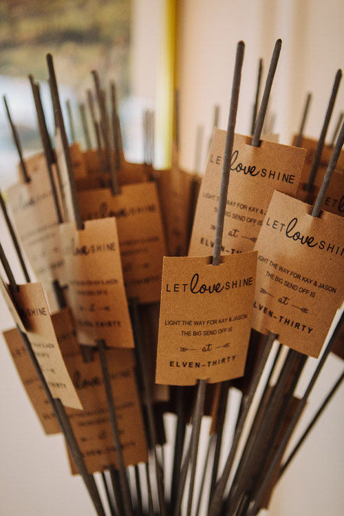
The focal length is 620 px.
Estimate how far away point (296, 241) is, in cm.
38.4
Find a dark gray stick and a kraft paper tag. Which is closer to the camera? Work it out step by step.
Dark gray stick: at (228, 153), depth: about 35.2 cm
Kraft paper tag: at (205, 318), depth: about 38.9 cm
Comparison: 35.2 < 38.9
Closer: dark gray stick
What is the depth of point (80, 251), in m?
0.445
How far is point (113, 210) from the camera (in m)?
0.481
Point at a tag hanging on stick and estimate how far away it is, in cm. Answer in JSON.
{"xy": [96, 283], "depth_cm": 44.9}
